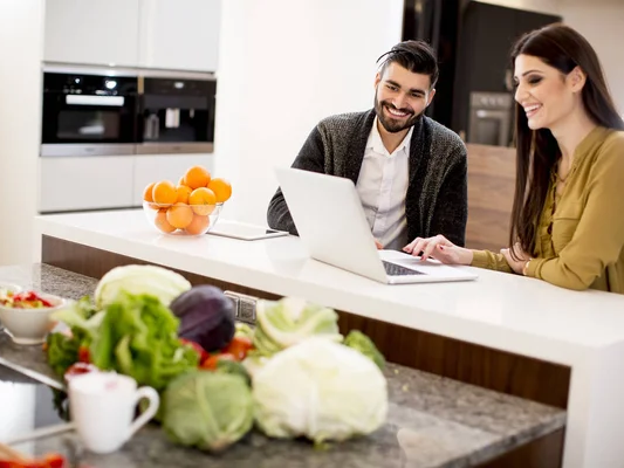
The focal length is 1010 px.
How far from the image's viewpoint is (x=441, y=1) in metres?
6.10

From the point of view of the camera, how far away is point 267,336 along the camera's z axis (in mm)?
1767

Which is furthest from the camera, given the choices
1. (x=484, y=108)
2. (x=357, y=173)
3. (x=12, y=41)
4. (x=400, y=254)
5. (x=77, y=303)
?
(x=484, y=108)

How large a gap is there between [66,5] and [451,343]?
3.58 m

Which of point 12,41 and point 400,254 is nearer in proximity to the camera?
point 400,254

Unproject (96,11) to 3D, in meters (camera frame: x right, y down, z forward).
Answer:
(-1.09, -1.13, 5.12)

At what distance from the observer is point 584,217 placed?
233 cm

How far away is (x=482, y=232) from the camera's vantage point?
600cm

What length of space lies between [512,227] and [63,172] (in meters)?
3.00

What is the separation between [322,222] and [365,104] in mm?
3656

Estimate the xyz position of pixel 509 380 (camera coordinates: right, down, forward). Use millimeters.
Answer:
(379, 281, 1933)

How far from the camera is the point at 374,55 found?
19.3 feet

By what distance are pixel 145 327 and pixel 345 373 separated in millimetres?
330

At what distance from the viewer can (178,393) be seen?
1.53m

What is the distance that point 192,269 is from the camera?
2.54 m

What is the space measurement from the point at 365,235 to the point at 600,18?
5.01 metres

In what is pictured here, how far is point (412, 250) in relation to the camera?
104 inches

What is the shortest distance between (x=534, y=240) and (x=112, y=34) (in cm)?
318

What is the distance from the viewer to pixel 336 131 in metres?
3.39

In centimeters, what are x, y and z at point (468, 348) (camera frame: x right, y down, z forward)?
(31, 22, 198)

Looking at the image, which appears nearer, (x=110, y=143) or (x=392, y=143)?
(x=392, y=143)

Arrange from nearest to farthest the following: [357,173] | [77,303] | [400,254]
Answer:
1. [77,303]
2. [400,254]
3. [357,173]

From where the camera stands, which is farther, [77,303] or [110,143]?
[110,143]
